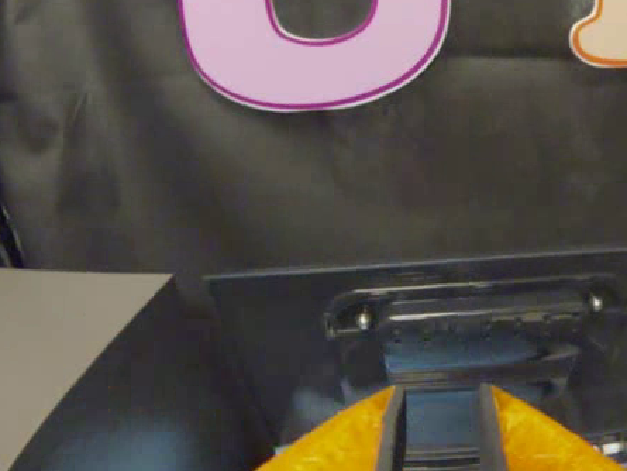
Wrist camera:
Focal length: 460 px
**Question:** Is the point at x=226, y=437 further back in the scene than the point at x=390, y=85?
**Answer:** No

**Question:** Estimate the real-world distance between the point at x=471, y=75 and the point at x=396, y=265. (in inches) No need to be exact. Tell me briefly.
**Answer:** About 9 inches.

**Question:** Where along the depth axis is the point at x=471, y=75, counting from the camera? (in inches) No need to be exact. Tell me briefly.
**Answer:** Approximately 14 inches.

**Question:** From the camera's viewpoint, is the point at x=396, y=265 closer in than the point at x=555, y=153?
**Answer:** Yes

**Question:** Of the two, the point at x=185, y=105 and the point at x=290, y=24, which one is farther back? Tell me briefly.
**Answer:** That's the point at x=185, y=105.

